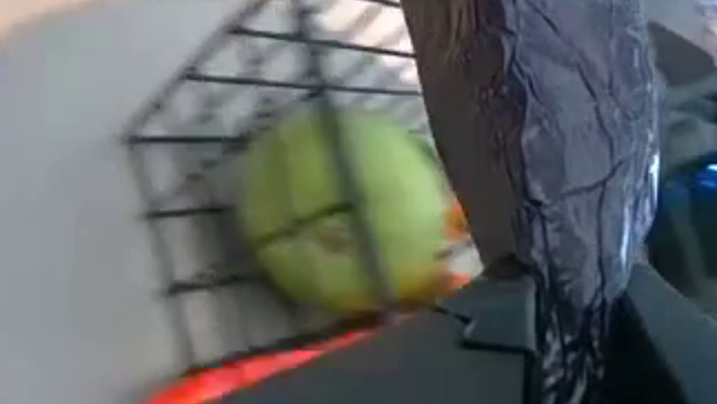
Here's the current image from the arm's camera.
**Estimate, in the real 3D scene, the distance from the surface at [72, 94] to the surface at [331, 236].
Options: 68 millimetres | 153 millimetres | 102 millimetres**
102 millimetres

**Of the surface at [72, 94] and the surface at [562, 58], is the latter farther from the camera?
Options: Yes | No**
No

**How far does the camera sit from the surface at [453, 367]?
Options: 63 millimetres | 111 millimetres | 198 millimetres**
63 millimetres

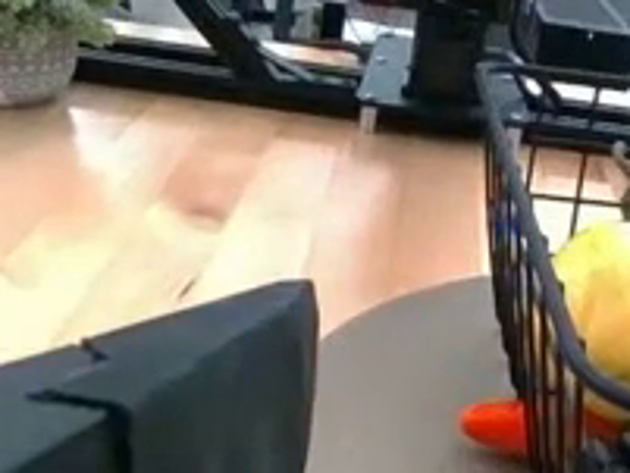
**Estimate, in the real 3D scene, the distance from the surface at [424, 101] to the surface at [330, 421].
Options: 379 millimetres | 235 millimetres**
379 millimetres

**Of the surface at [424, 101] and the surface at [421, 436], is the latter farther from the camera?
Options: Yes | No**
No

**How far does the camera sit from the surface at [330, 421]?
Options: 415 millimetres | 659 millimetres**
415 millimetres

